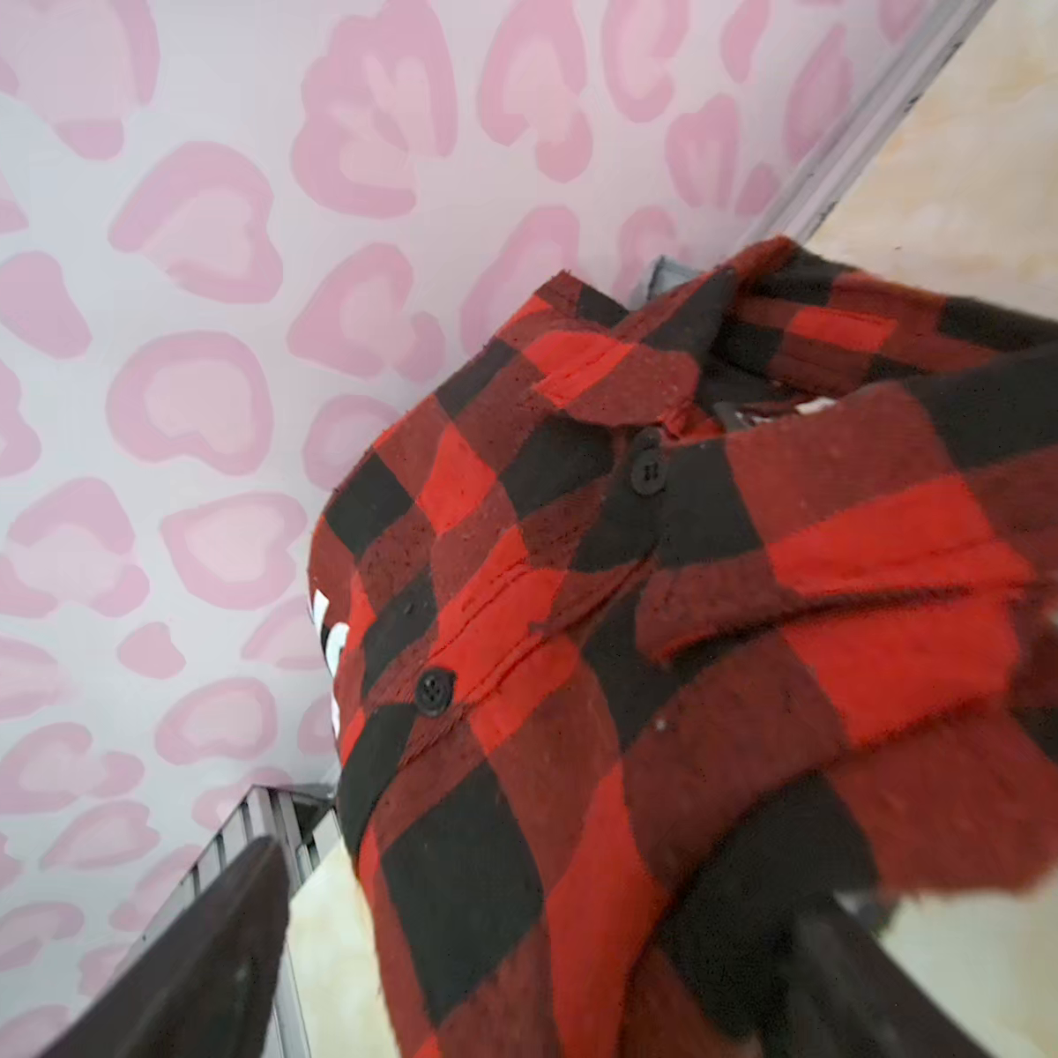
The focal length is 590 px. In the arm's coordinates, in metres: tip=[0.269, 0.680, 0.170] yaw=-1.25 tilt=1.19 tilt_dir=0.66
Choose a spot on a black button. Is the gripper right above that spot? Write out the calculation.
Black button: at (435, 689)
Where the gripper would land: (802, 912)
Error right in the image ≈ -0.046 m
Error up in the image ≈ 0.046 m
Image right, in the arm's axes = (cos(yaw), sin(yaw)) = (cos(-1.25), sin(-1.25)) = (0.315, -0.949)
Image up, in the arm's axes = (-sin(yaw), cos(yaw)) = (0.949, 0.315)
Move = error right × image right + error up × image up = -0.046 × (0.315, -0.949) + 0.046 × (0.949, 0.315) = (0.029, 0.058) m
New position = tip + move = (0.269, 0.680) + (0.029, 0.058) = (0.298, 0.738) m
Distance to move = √(0.029² + 0.058²) = 0.065 m
Lined up (within 0.02 m)? 0.065 ≥ 0.02, so no
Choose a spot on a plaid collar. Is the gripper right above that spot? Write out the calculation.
Plaid collar: at (747, 622)
Where the gripper would land: (802, 912)
Error right in the image ≈ 0.042 m, ignoring height (the point only appears left of the landing spot because of the viewpoint)
Error up in the image ≈ 0.034 m
Image right, in the arm's axes = (cos(yaw), sin(yaw)) = (cos(-1.25), sin(-1.25)) = (0.315, -0.949)
Image up, in the arm's axes = (-sin(yaw), cos(yaw)) = (0.949, 0.315)
Move = error right × image right + error up × image up = 0.042 × (0.315, -0.949) + 0.034 × (0.949, 0.315) = (0.045, -0.029) m
New position = tip + move = (0.269, 0.680) + (0.045, -0.029) = (0.314, 0.651) m
Distance to move = √(0.045² + (-0.029)²) = 0.054 m
Lined up (within 0.02 m)? 0.054 ≥ 0.02, so no
